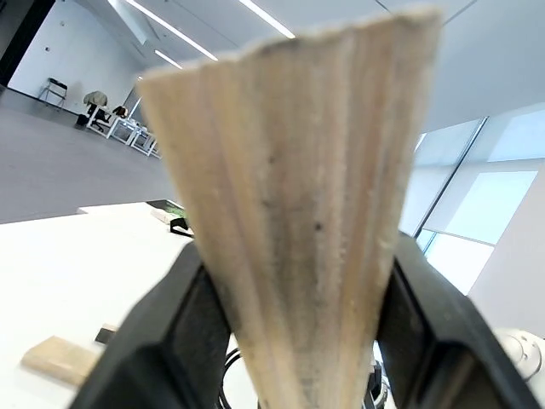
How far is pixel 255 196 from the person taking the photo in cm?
5.8

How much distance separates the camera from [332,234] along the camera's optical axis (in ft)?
0.197

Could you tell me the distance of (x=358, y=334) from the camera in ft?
0.233

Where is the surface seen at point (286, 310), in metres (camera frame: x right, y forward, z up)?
(0.000, 0.068, -0.025)

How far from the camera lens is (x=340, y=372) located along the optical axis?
3.04 inches

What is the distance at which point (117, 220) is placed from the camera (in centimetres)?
75.6

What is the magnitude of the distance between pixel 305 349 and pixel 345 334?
1.2 centimetres

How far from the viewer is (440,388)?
5.4cm

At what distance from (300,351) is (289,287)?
0.074 ft

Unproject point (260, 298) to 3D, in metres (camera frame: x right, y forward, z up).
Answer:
(-0.007, 0.068, -0.021)

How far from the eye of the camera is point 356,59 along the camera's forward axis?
0.161 ft

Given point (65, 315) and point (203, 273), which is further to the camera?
point (65, 315)

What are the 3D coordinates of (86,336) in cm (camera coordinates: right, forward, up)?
(-28.6, 36.6, -16.9)

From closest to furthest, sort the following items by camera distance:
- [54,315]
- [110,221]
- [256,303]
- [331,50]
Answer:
1. [331,50]
2. [256,303]
3. [54,315]
4. [110,221]

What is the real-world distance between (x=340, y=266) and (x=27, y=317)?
471 mm

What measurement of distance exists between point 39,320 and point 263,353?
0.437 meters

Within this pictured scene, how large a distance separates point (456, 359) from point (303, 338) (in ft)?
0.119

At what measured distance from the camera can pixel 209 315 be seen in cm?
6.6

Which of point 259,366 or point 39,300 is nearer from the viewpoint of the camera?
point 259,366

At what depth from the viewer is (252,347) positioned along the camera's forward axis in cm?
7.6

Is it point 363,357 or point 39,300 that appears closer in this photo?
point 363,357

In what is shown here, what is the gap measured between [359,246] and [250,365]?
0.052 meters

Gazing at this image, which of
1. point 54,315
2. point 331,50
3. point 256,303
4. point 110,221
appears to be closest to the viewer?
point 331,50
